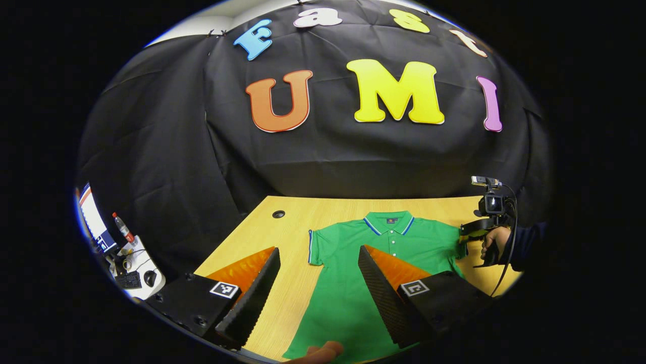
When the point at column 404, row 100 and the point at column 353, row 286 are compared by distance to the camera, the closer is the point at column 353, row 286.
The estimated depth of the point at column 272, row 163 from the camera is 649mm.
From where the picture was taken, the point at column 338, row 280 is about 322mm away.
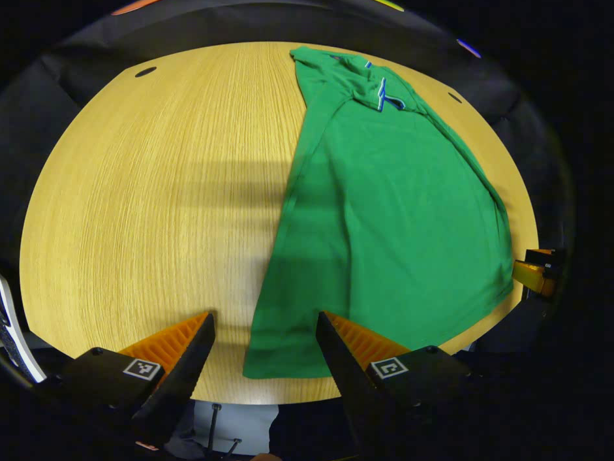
The estimated depth of the point at column 150, row 232 from the camera is 157mm.
From where the picture was taken, the point at column 225, row 222 is about 172mm away.
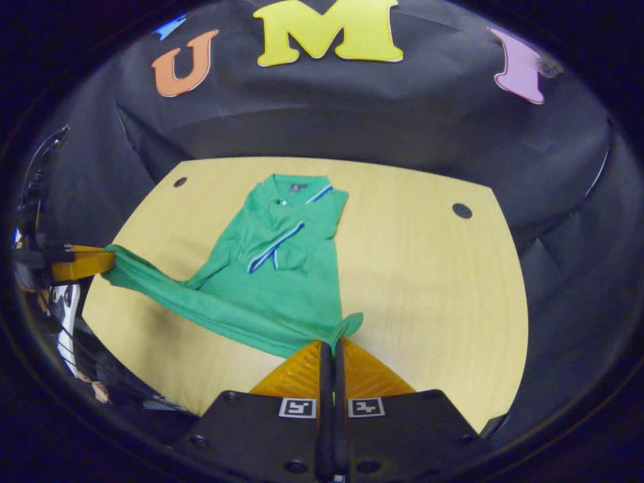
The estimated depth of the point at column 247, row 354 from the camera is 274mm.
From where the picture was taken, the point at column 345, row 246 is about 400mm away.
